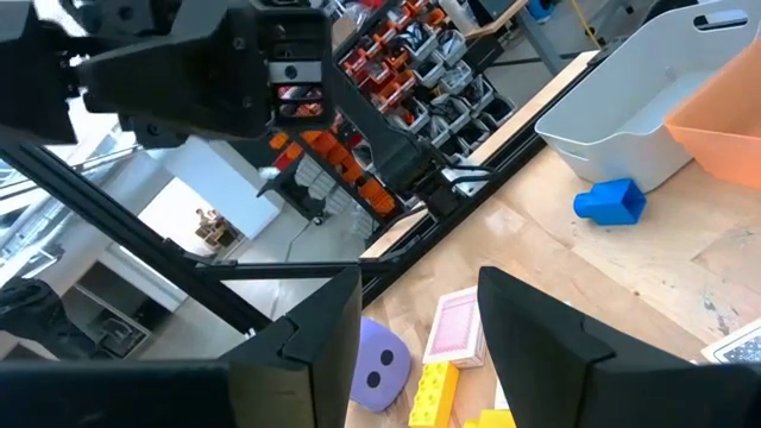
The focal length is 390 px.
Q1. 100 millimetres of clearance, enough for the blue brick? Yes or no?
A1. Yes.

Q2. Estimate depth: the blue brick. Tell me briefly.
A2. Around 362 millimetres.

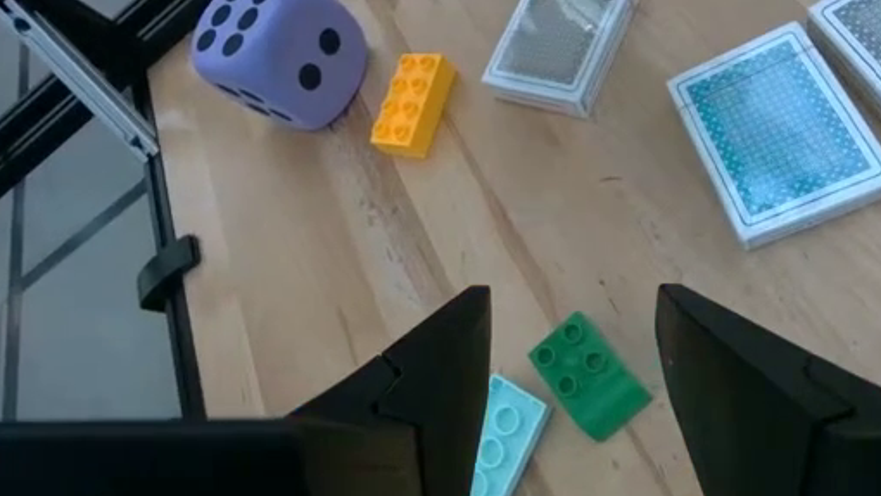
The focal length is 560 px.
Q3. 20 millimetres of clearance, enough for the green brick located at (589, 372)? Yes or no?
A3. No.

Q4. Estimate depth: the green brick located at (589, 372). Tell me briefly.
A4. Around 241 millimetres.

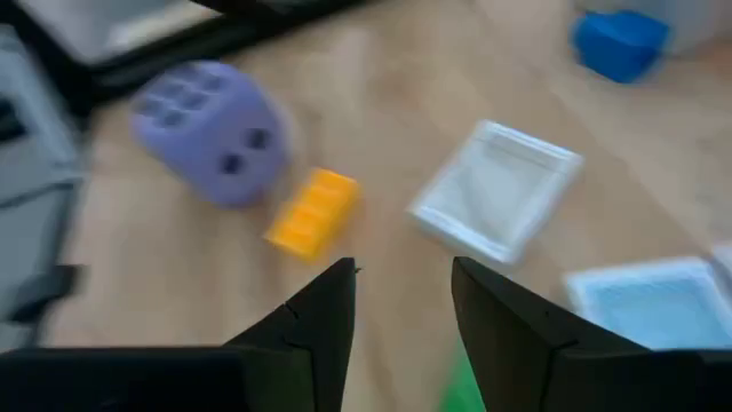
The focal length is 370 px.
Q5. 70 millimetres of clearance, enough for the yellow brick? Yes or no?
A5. Yes.

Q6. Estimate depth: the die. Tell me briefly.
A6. Around 244 millimetres.

